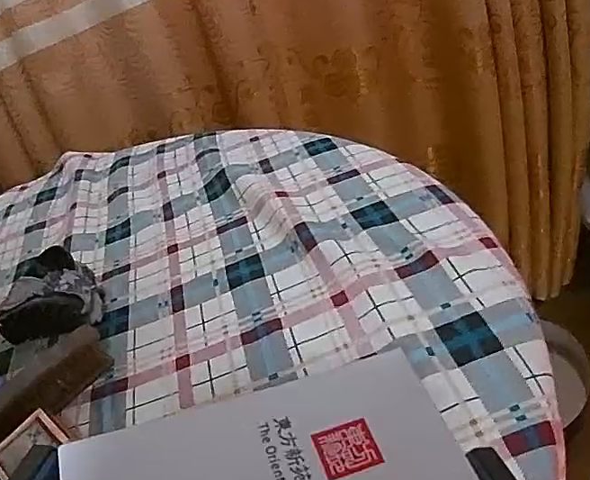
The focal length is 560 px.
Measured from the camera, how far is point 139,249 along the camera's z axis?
36.2cm

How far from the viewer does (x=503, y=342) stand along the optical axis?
20.8 centimetres

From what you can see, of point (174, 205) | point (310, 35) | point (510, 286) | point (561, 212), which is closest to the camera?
point (510, 286)

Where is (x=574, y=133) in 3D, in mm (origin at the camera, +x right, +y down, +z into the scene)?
(443, -177, 790)

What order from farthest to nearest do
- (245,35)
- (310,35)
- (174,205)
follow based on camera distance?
(310,35) > (245,35) > (174,205)

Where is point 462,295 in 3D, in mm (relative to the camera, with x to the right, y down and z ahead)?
(74, 23, 235)

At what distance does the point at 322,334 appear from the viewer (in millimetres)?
244

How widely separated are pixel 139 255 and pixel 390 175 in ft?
0.56

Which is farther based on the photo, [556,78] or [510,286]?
[556,78]

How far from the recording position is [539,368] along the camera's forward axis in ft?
0.63

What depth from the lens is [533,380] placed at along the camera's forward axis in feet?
0.62

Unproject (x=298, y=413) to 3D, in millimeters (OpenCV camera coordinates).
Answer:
(1, 33, 104)

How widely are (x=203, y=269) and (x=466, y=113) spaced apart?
586 millimetres

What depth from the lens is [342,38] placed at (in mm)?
730

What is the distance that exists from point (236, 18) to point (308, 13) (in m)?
0.12

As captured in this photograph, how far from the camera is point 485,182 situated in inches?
31.91

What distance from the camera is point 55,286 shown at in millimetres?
293

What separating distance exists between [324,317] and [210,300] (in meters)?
0.07

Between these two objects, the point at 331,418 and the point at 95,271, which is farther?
the point at 95,271

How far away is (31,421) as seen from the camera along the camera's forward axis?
224 mm

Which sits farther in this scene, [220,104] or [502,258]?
[220,104]

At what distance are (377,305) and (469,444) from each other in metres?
0.09

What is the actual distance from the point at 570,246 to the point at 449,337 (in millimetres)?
814
